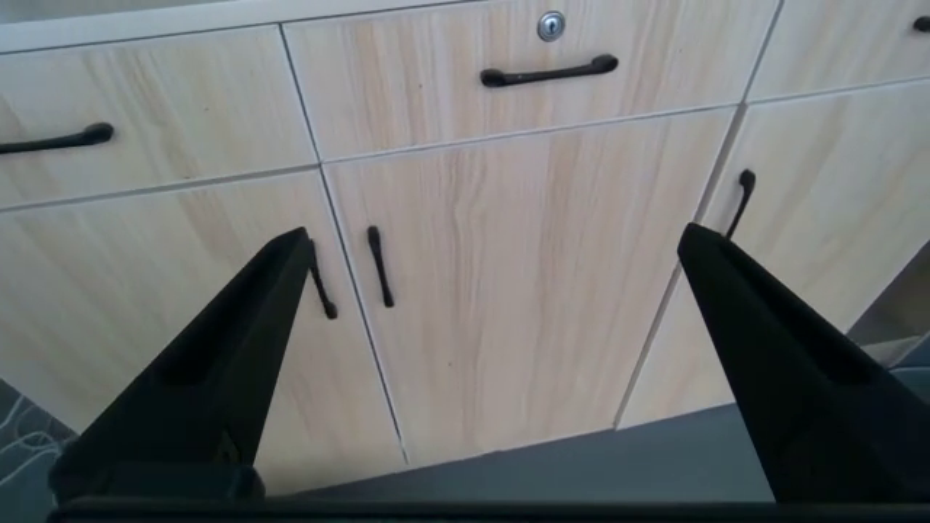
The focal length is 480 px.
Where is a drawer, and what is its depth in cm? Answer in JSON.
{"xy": [388, 67], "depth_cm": 41.5}
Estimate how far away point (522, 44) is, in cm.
43.0
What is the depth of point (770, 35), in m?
0.495
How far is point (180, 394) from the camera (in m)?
0.074
